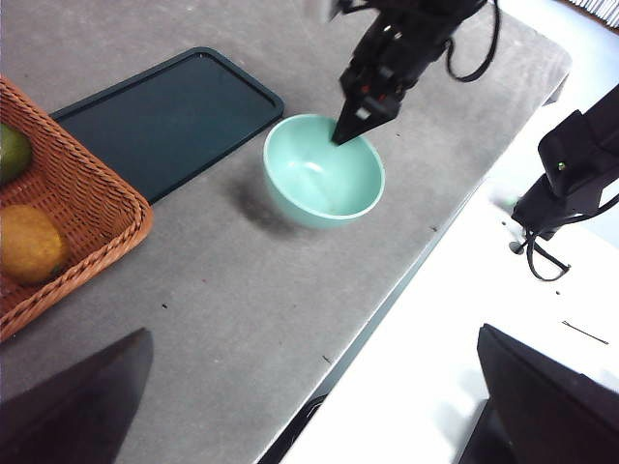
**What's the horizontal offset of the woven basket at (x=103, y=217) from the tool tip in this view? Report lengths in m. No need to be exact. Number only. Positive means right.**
-0.20

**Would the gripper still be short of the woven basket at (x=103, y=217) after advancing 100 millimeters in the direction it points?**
yep

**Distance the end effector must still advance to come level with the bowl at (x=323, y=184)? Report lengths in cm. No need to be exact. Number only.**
39

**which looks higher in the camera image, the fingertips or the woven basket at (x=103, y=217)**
the woven basket at (x=103, y=217)

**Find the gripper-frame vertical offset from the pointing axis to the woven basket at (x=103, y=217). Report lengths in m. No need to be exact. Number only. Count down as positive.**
0.06

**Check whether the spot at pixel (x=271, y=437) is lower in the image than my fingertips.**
yep

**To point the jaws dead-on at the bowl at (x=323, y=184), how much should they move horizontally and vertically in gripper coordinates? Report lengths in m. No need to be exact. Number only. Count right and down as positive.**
0.01, 0.05

